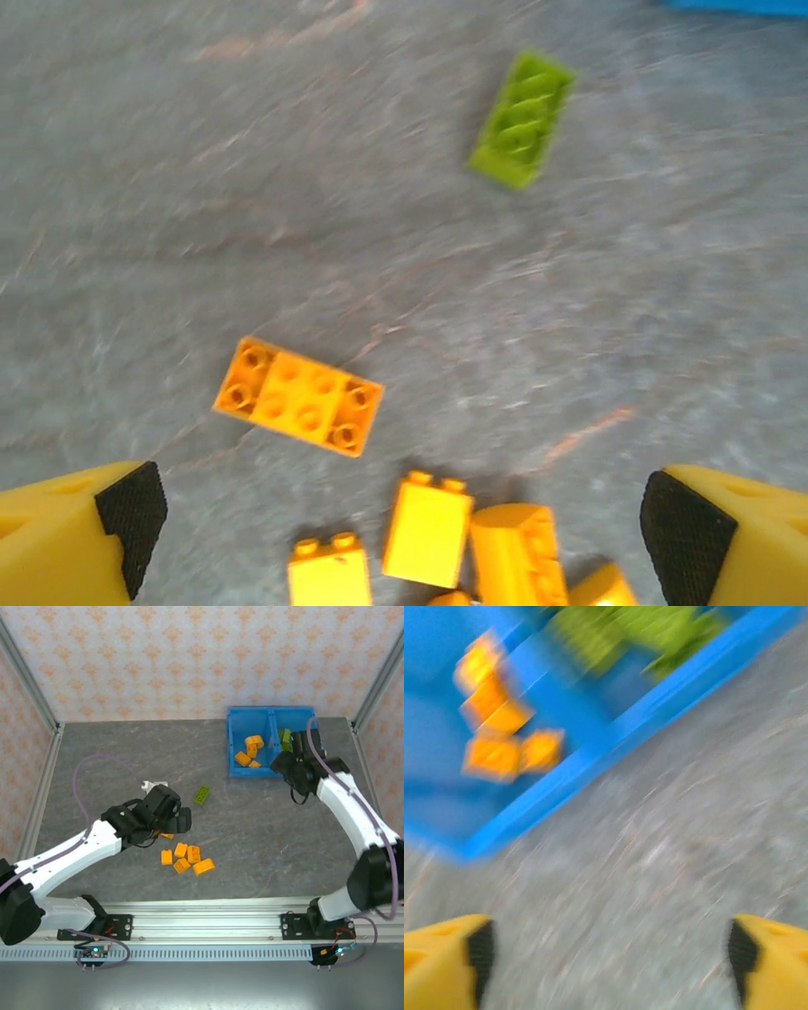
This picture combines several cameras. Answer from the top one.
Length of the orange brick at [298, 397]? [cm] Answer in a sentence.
The longest visible dimension of the orange brick at [298, 397] is 6.5 cm.
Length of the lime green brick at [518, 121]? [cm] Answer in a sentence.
The longest visible dimension of the lime green brick at [518, 121] is 6.7 cm.
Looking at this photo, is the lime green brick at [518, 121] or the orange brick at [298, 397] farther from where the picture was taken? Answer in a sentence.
In this photo, of the lime green brick at [518, 121] and the orange brick at [298, 397], the more distant one is the lime green brick.
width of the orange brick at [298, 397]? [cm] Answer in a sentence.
Edge to edge, the orange brick at [298, 397] spans 3.3 cm.
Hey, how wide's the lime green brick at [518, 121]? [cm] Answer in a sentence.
The real-world width of the lime green brick at [518, 121] is close to 3.3 cm.
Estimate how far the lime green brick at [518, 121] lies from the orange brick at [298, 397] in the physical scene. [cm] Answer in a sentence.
The segment joining the orange brick at [298, 397] and the lime green brick at [518, 121] has a length of 17.0 cm.
